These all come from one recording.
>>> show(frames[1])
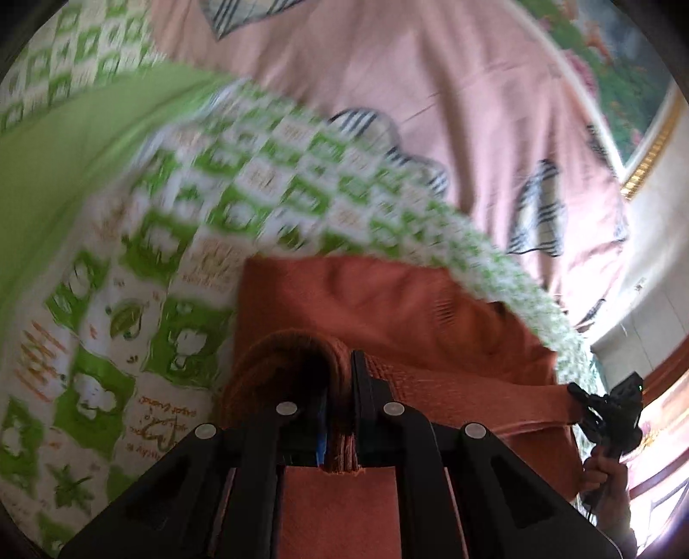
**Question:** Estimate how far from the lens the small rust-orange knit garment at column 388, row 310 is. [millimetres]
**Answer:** 202 mm.

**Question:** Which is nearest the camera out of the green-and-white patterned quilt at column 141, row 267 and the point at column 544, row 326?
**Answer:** The green-and-white patterned quilt at column 141, row 267.

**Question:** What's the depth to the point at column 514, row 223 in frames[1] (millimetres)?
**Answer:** 404 mm.

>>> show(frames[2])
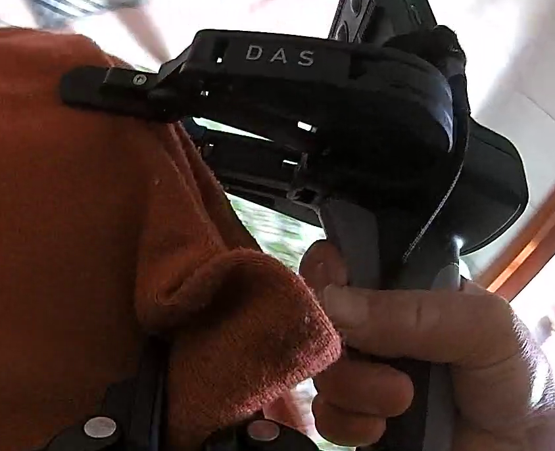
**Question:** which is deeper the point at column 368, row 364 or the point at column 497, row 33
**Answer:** The point at column 497, row 33.

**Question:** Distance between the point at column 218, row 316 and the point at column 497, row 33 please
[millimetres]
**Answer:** 1739 mm.

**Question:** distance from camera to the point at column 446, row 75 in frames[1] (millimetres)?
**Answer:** 220 mm.

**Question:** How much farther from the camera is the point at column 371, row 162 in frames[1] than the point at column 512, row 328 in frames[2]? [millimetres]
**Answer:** 203 mm.

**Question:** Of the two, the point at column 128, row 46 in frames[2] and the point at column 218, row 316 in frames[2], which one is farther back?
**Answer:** The point at column 128, row 46 in frames[2].

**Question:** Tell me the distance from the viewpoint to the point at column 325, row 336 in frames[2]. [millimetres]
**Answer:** 88 mm.

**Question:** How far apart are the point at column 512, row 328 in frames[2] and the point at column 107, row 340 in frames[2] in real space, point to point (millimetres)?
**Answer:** 117 mm.

